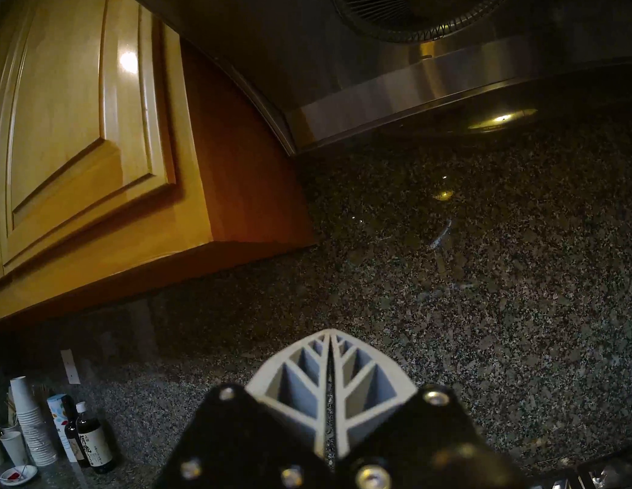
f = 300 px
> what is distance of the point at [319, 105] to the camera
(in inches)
17.6 inches
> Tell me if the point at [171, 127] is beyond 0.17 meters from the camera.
Yes
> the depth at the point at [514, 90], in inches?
14.9 inches
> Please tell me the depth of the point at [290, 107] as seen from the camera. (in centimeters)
45.3 centimeters
